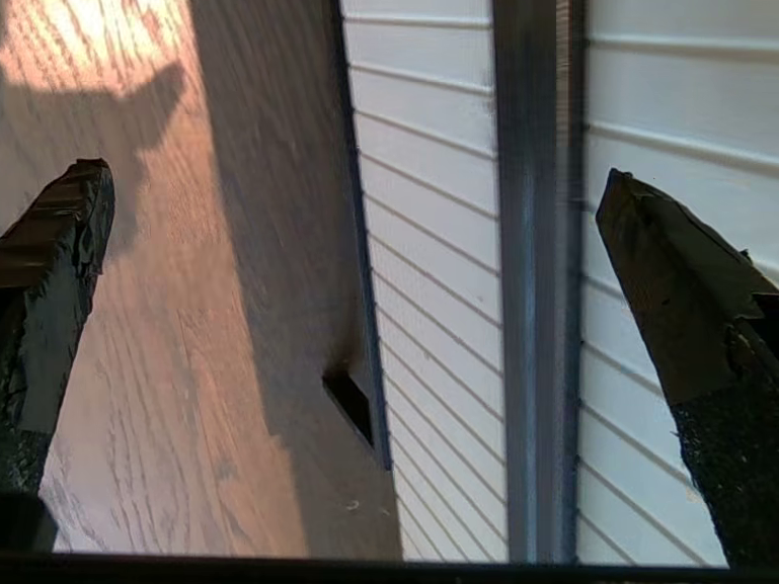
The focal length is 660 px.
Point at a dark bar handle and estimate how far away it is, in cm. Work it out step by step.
Pixel: (529, 210)
Opposite edges: (498, 208), (585, 208)
Size in the image = 585 − 498 = 87 px
True size ≈ 2.5 cm
Depth = focal length × true size ÷ size in the image = 660 × 2.5 ÷ 87 = 19.0 cm
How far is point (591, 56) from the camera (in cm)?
16.1
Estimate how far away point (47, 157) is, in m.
0.40
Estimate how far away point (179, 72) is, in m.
0.41
